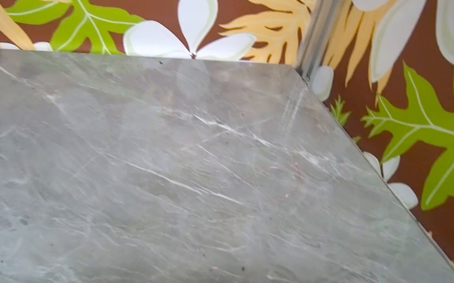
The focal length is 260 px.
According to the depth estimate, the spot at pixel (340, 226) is 24.4cm from the camera.
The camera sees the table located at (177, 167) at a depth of 26.5cm.
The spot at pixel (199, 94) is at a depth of 37.6cm.
